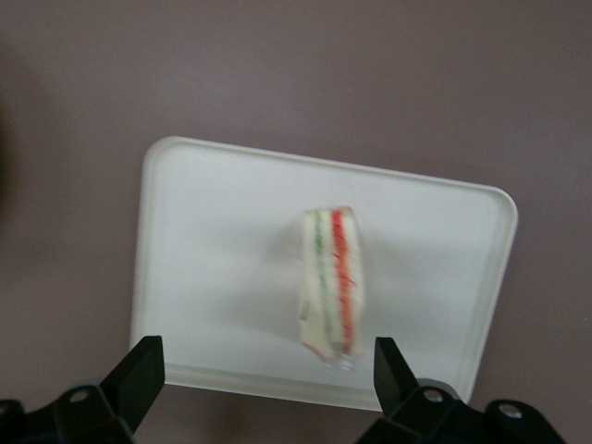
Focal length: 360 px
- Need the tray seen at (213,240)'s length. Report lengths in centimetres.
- Best guess, 38.7 centimetres.
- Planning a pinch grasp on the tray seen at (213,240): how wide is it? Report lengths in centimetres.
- Around 26.9 centimetres across.
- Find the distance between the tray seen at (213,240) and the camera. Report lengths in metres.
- 0.373 metres or so.
